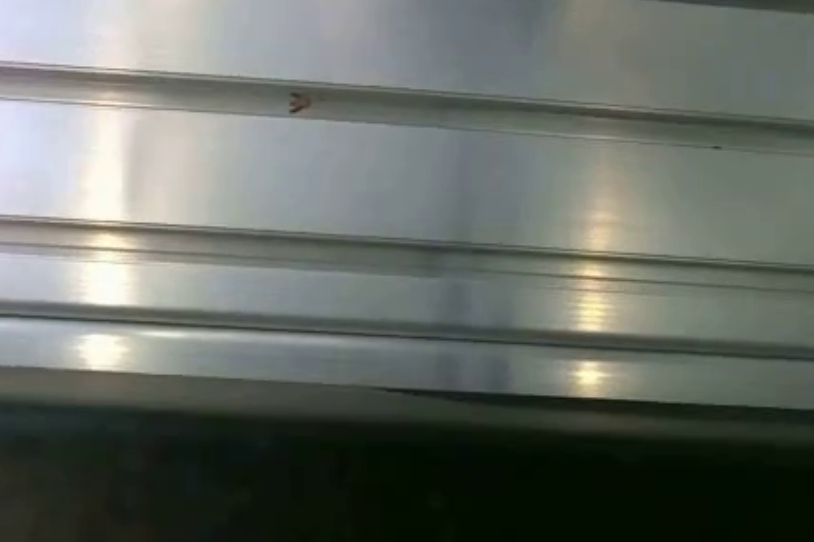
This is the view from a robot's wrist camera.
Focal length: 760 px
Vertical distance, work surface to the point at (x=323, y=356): 0 cm
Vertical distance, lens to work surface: 20 cm
